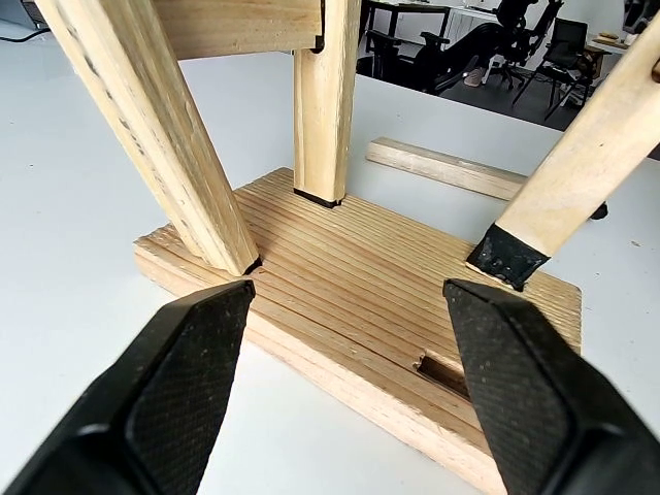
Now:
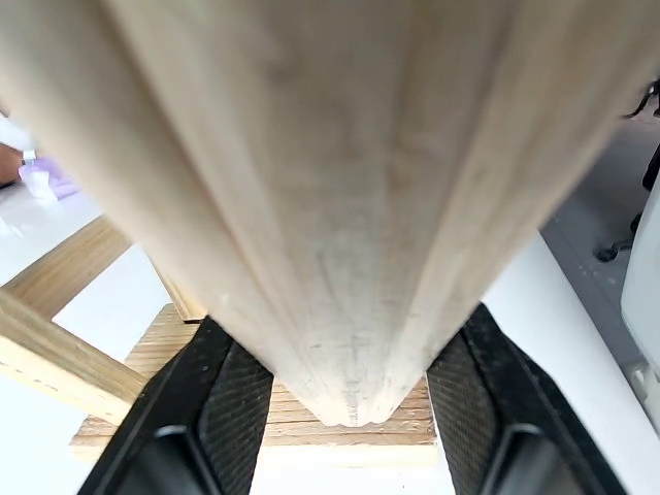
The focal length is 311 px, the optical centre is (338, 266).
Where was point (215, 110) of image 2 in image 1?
out of view
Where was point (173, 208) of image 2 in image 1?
out of view
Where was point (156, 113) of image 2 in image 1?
out of view
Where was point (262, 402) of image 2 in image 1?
on the gripper
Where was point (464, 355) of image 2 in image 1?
on the gripper
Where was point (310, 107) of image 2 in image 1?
out of view
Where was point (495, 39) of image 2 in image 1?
out of view
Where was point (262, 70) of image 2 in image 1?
out of view
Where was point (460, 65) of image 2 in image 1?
out of view
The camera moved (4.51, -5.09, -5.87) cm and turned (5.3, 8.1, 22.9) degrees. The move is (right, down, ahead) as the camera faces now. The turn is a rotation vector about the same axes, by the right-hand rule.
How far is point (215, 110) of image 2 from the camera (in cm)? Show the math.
Match in image 1: out of view, so can't triangulate
Depth by eye ≈ 3.2 cm
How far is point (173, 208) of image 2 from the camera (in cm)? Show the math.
Match in image 1: out of view, so can't triangulate
Depth by eye ≈ 4.1 cm
